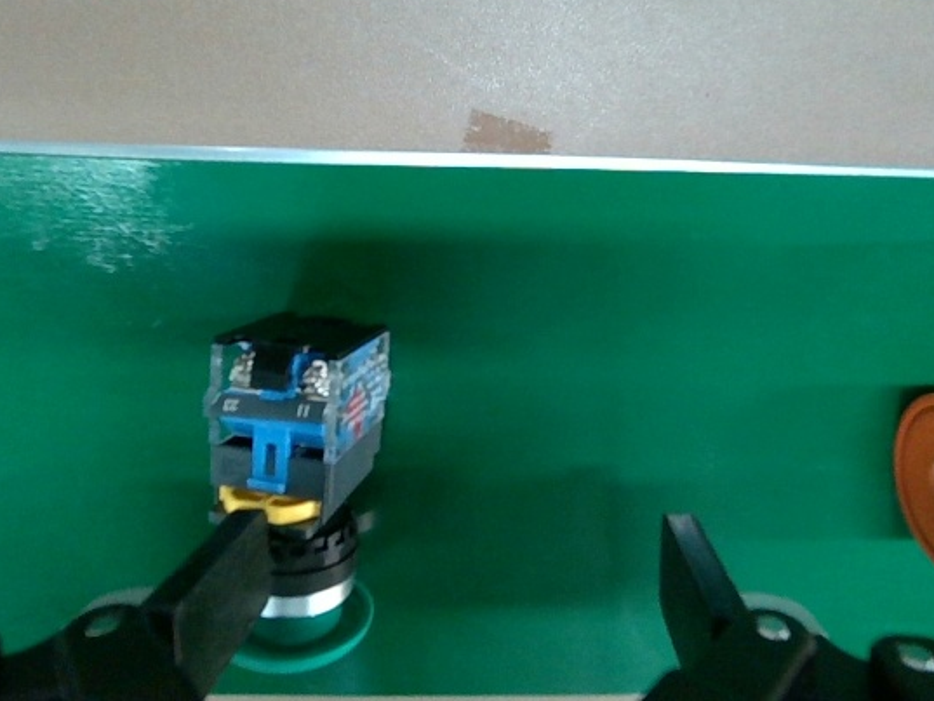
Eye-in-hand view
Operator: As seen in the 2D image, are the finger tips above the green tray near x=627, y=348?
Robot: No.
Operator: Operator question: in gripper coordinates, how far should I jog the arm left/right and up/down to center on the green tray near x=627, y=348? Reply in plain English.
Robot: To line the gripper up with the green tray near x=627, y=348 in its own frame, it should move 1.6in to the right and 1.7in up.
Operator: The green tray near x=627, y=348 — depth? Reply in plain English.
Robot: Looking through the camera, the green tray near x=627, y=348 is about 6.8in away.
